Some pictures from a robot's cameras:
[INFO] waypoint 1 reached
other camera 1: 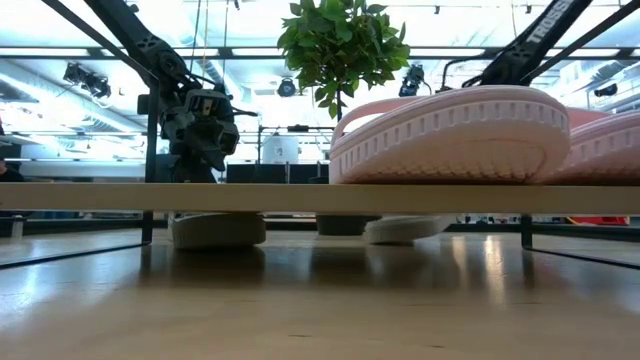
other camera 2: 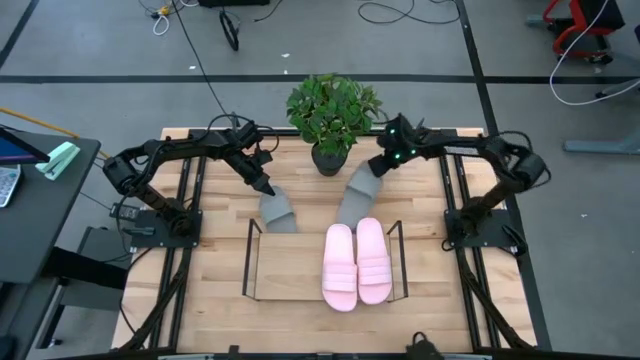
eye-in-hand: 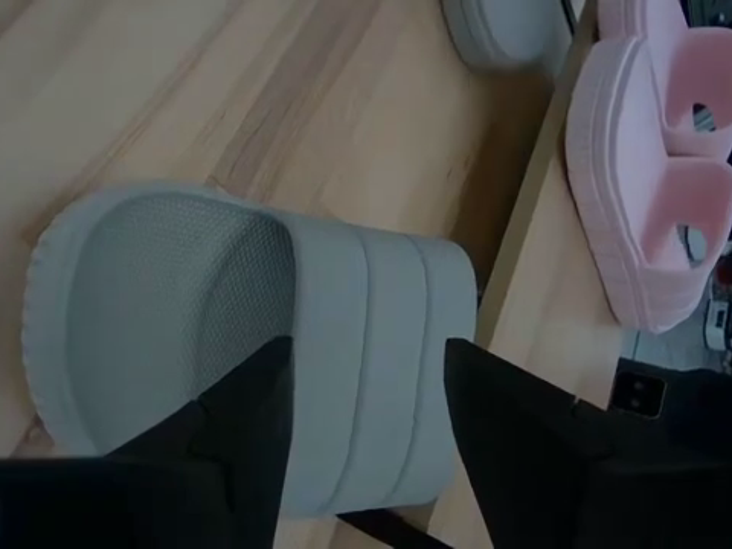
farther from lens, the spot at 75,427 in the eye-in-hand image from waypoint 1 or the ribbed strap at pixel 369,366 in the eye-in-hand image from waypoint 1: The ribbed strap at pixel 369,366 in the eye-in-hand image from waypoint 1
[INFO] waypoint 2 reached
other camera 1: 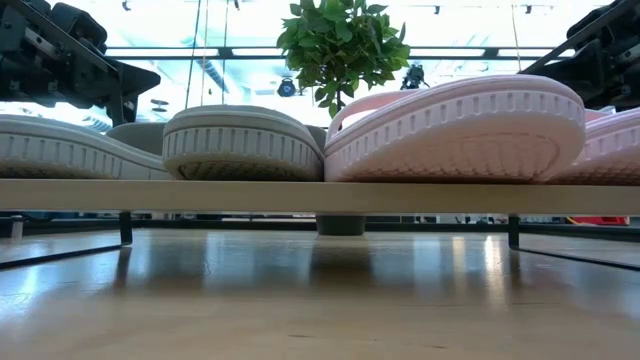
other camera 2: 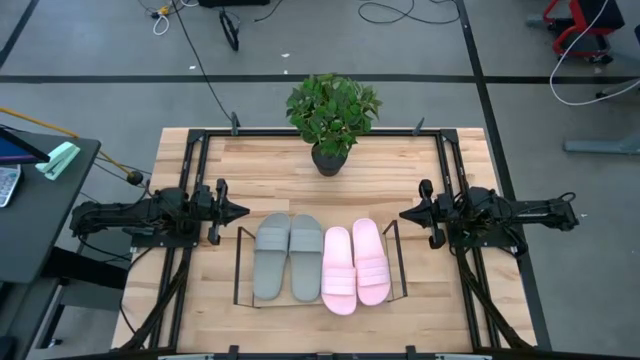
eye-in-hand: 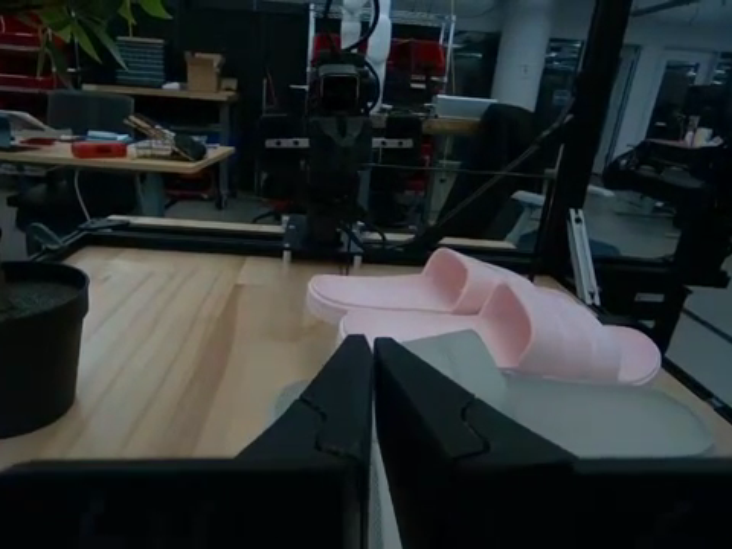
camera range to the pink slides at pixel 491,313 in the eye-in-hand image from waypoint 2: 41.5 cm
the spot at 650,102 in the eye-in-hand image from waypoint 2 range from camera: 497.0 cm
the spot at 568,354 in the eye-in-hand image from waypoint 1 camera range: 31.3 cm
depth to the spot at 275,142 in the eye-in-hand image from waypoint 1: 18.8 cm
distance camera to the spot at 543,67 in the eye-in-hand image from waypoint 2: 475.2 cm
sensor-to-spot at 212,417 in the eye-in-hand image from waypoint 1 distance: 6.6 cm
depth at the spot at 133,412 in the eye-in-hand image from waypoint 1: 12.2 cm
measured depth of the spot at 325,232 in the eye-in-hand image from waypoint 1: 14.8 cm
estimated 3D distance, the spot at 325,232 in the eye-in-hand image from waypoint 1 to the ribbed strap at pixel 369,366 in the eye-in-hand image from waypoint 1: 4.2 cm
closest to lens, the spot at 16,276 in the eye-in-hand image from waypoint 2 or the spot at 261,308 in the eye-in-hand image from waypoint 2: The spot at 16,276 in the eye-in-hand image from waypoint 2
